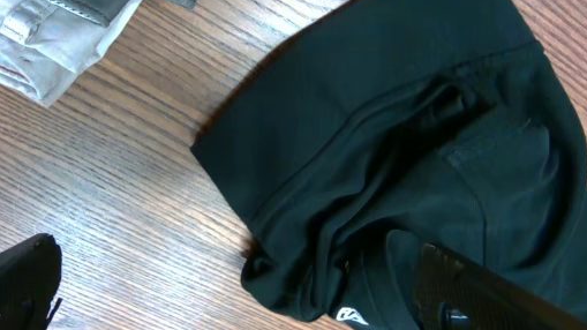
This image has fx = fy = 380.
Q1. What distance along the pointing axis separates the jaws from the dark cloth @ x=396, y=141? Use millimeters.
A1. 117

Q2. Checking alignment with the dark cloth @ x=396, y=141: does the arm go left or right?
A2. right

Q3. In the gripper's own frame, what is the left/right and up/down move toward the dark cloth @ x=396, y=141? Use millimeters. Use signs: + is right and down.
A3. 90, 31

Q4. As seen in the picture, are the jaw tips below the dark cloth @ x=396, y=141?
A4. yes

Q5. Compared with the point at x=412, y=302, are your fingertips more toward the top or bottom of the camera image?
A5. top

